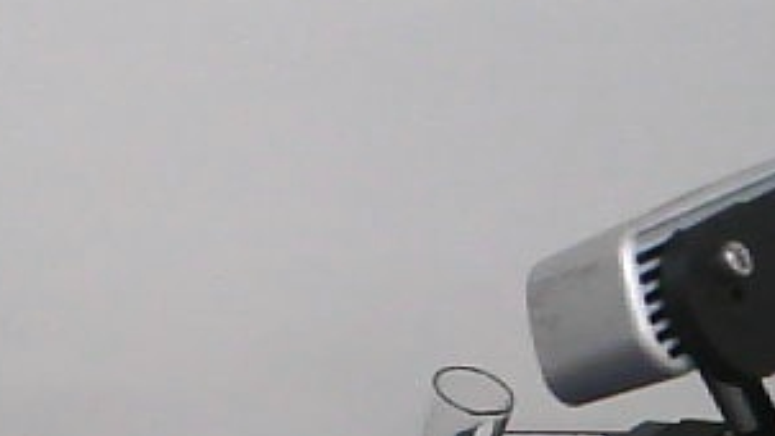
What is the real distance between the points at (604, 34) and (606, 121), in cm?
6.0
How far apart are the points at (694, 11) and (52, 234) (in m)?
0.468
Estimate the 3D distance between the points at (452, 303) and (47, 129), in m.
0.321
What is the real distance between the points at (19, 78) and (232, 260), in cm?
19.8
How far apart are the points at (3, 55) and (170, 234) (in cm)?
17.1
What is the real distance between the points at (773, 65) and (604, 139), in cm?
12.1
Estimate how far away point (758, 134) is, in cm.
89.0
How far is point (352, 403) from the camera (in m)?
0.971
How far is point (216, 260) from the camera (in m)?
0.925
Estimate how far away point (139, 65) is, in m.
0.862
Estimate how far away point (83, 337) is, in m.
0.948
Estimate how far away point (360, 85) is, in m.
0.871
